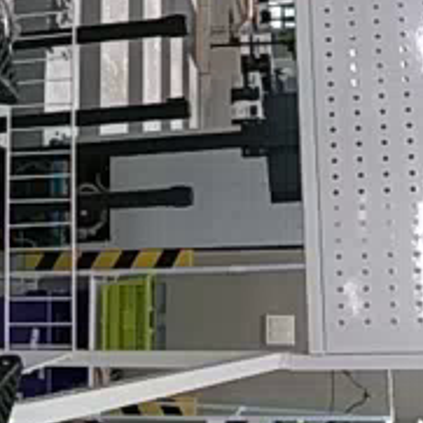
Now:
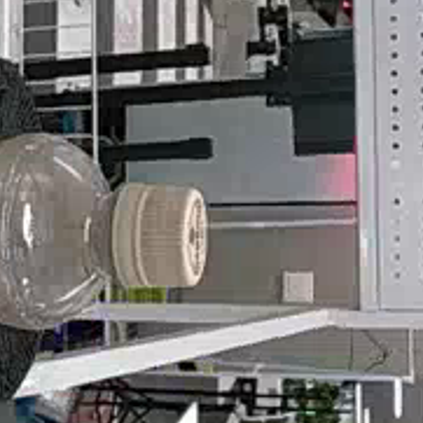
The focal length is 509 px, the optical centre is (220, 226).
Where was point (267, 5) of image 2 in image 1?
[250, 53]
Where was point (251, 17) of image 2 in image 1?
[234, 64]
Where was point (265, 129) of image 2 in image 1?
[242, 178]
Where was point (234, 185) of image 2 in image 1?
[215, 231]
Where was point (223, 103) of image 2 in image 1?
[201, 155]
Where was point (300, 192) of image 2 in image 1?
[280, 236]
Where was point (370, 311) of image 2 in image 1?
[317, 355]
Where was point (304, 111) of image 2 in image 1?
[280, 160]
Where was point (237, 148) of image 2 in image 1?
[216, 196]
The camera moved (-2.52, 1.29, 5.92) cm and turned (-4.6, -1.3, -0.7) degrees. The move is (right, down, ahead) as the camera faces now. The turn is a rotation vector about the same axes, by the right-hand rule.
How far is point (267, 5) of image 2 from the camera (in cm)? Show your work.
Same point in image 1: (250, 53)
Lens distortion: small
With the camera's turn undone = (250, 53) rotated by (4.6, 1.3, 0.7) degrees = (265, 6)
Shift in x = 265 - 267 = -2 px, too small to triangulate
Depth by eye ≈ 790.1 cm
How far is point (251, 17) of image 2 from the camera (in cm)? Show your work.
Same point in image 1: (234, 64)
Lens distortion: small
With the camera's turn undone = (234, 64) rotated by (4.6, 1.3, 0.7) degrees = (248, 18)
Shift in x = 248 - 251 = -3 px, too small to triangulate
Depth by eye ≈ 727.0 cm
